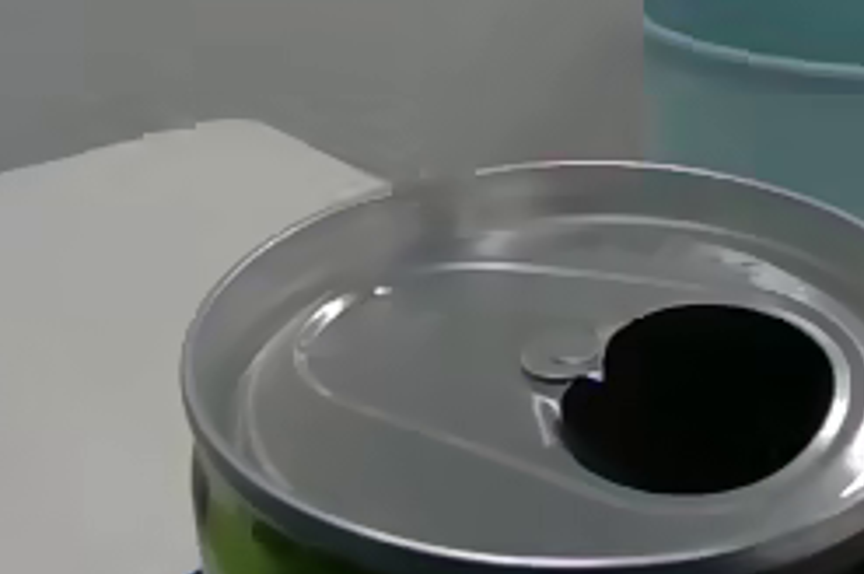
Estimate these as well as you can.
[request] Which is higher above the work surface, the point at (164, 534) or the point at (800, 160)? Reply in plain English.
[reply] The point at (800, 160) is higher.
